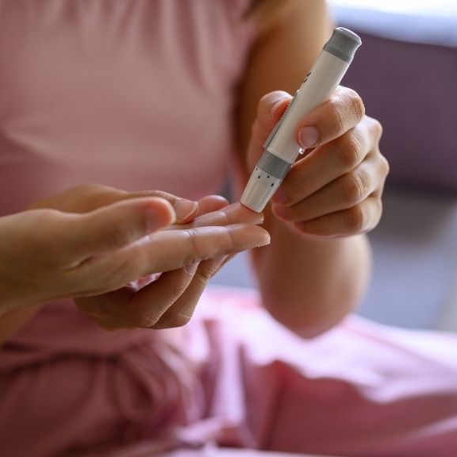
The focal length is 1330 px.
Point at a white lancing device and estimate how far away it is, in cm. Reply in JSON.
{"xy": [295, 113], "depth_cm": 63.1}
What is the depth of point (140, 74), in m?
0.802
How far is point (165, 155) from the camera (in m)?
0.816
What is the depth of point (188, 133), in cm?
82.5
